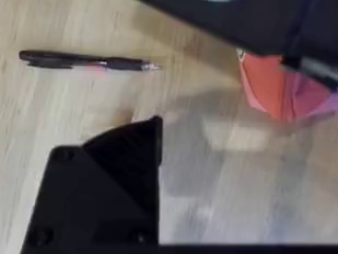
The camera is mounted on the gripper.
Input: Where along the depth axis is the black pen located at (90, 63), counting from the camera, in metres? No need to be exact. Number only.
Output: 0.37
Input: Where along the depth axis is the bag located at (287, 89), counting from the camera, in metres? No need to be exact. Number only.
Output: 0.28
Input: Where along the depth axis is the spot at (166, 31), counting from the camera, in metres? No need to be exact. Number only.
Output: 0.37
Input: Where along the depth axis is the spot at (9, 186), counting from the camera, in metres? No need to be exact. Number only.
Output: 0.40
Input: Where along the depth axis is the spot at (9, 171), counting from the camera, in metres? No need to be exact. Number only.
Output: 0.40
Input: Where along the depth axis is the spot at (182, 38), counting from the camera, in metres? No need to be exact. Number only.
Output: 0.36
